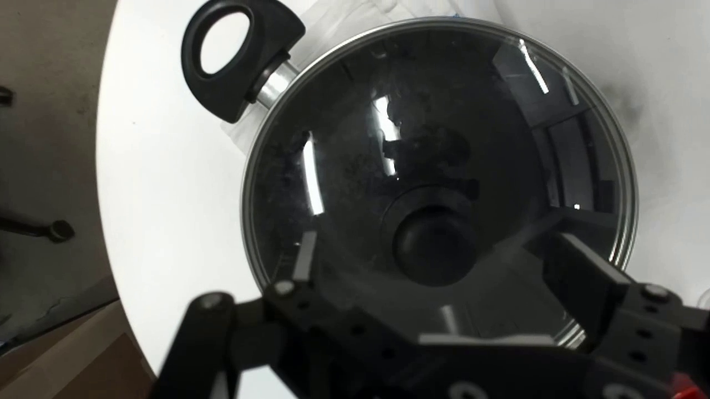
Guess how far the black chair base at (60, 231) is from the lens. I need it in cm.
112.1cm
